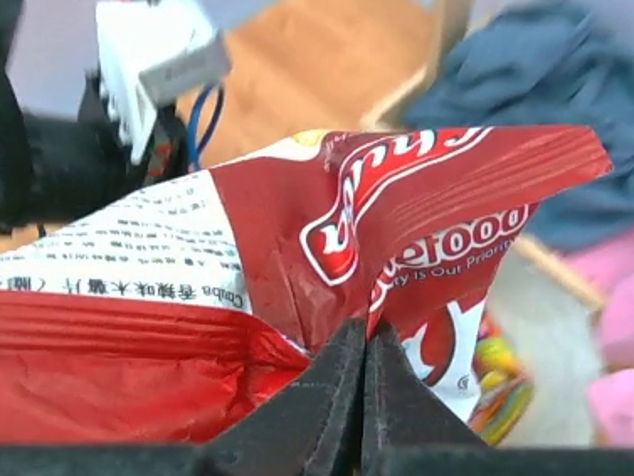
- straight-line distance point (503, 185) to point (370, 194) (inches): 1.3
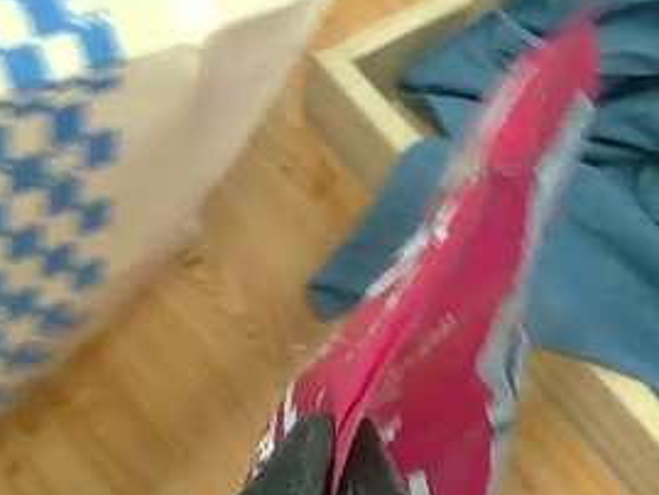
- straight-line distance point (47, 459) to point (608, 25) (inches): 12.6
